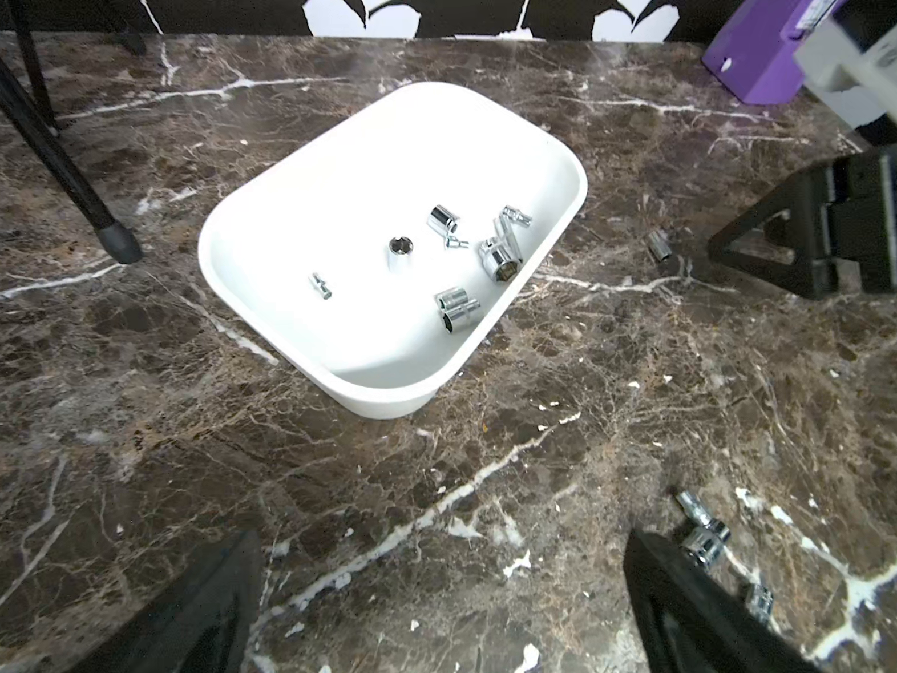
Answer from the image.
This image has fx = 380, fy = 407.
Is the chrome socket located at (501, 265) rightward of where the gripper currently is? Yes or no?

yes

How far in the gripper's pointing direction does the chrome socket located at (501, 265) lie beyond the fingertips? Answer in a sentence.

Ignoring sideways offset, the chrome socket located at (501, 265) is ahead of the fingertips along the gripper's axis by 22 cm.

